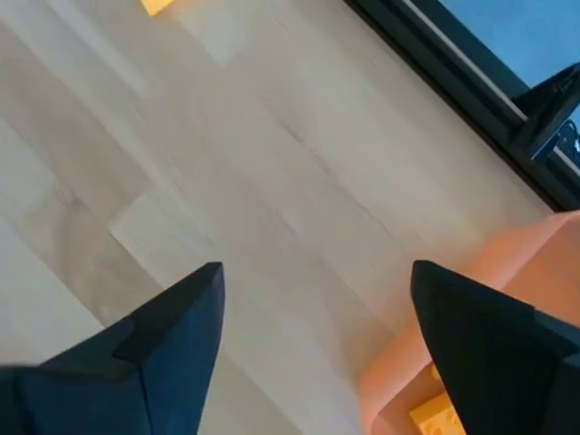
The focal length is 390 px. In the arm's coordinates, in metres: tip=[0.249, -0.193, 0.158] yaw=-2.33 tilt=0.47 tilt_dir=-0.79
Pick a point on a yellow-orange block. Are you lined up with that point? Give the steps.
Yellow-orange block: pixel (434, 416)
Going straight down, the gripper lands at: (291, 267)
Gap right in the image ~ 0.092 m
Gap up in the image ~ -0.097 m
Image right, in the arm's axes = (cos(yaw), sin(yaw)) = (cos(-2.33), sin(-2.33)) = (-0.688, -0.725)
Image up, in the arm's axes = (-sin(yaw), cos(yaw)) = (0.725, -0.688)
Move = gap right * image right + gap up * image up = 0.092 * (-0.688, -0.725) + (-0.097) * (0.725, -0.688) = (-0.134, 0.000) m
Goal = tip + move = (0.249, -0.193) + (-0.134, 0.000) = (0.115, -0.193) m
Length of the move = sqrt((-0.134)**2 + 0.000**2) = 0.134 m
Lined up (within 0.02 m)? 0.134 >= 0.02, so no
